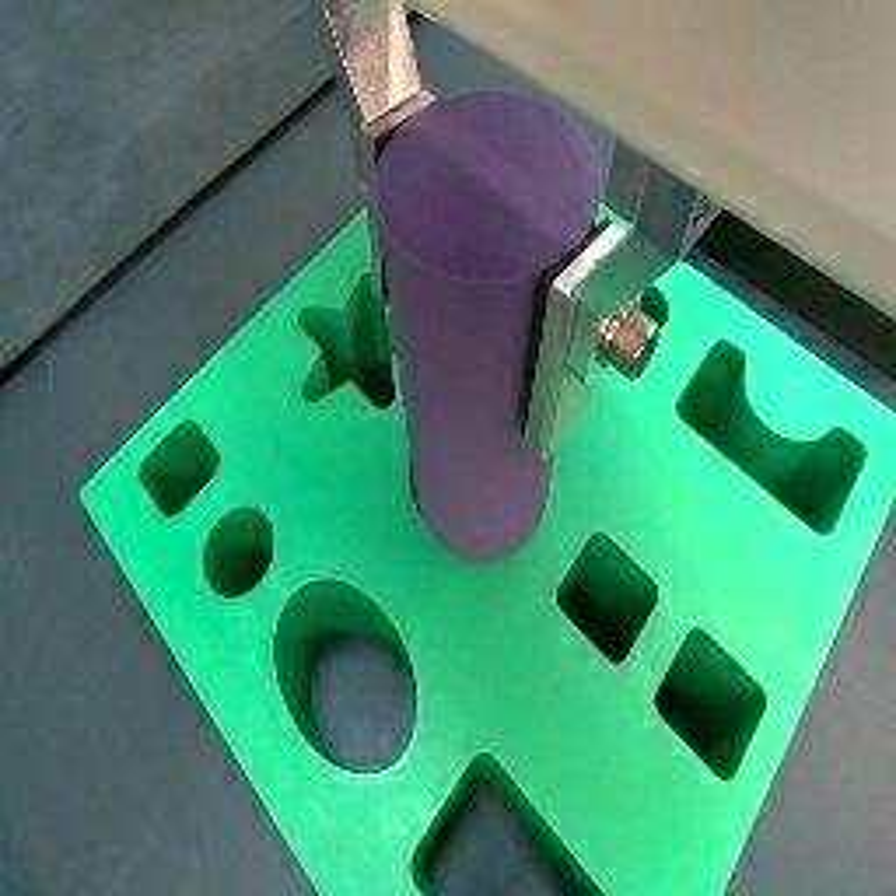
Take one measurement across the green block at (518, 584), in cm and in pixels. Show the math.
Real size ≈ 24.7 cm
Edge pixels: (147, 423), (802, 708)
Size in the image = √((802 - 147)² + (708 - 423)²) = 714 px
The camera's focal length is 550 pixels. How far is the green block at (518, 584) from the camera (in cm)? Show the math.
Depth = focal length × real size / size in the image = 550 × 24.7 / 714 = 19.0 cm
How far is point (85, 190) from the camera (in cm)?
30.4
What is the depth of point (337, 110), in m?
0.373
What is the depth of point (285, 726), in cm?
17.3
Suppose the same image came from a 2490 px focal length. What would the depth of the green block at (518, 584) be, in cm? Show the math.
Depth = focal length × real size / size in the image = 2490 × 24.7 / 714 = 86.1 cm
